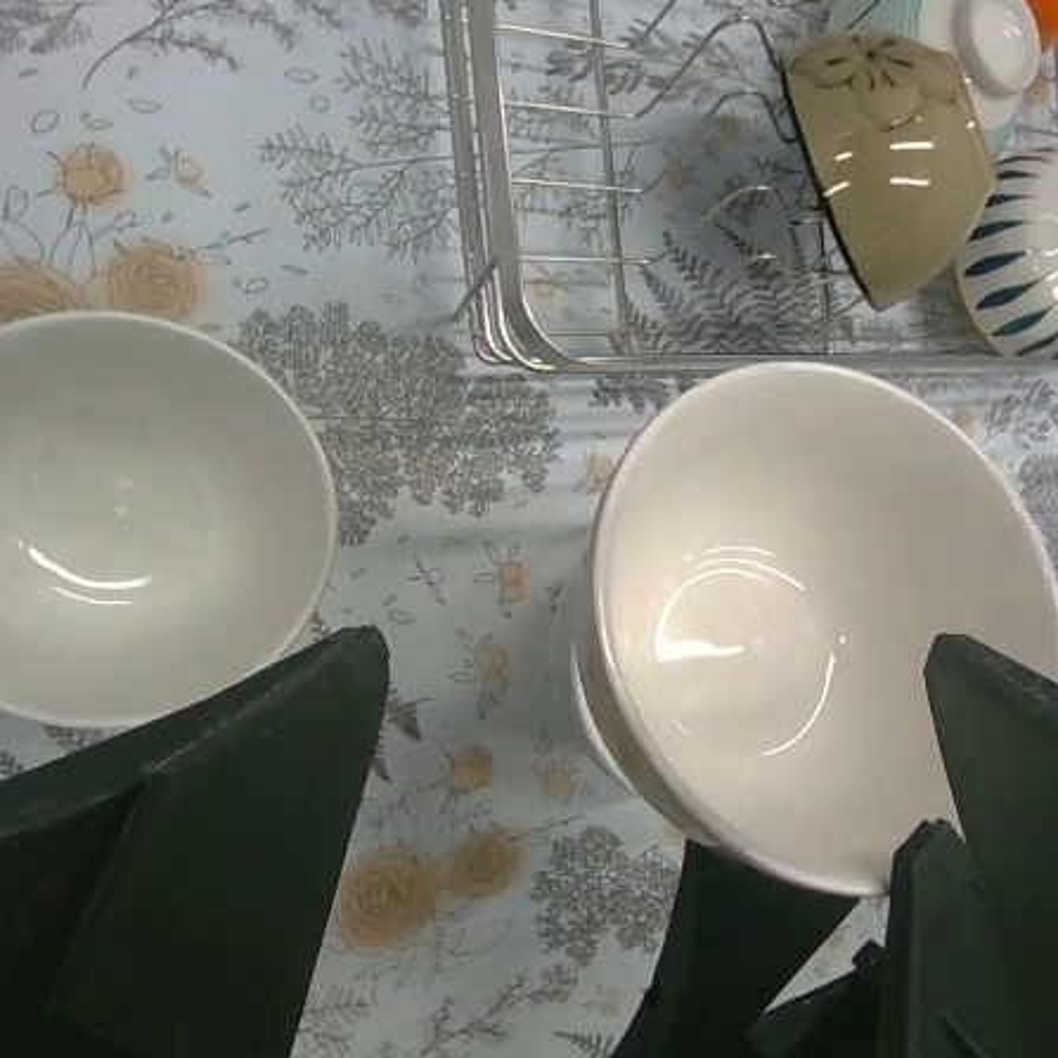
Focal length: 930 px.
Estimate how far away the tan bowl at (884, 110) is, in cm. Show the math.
Real size ≈ 9.4 cm
Opposite edges: (854, 34), (940, 270)
Apparent size = √((940 - 854)² + (270 - 34)²) = 251 px
Depth = focal length · real size / apparent size = 930 · 9.4 / 251 = 34.8 cm
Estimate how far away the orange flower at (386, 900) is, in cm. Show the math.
Real size ≈ 3.8 cm
Opposite edges: (386, 848), (386, 947)
Apparent size = 947 - 848 = 99 px
Depth = focal length · real size / apparent size = 930 · 3.8 / 99 = 35.7 cm
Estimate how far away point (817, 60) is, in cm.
33.9
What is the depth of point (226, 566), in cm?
32.1
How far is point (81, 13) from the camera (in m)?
0.306
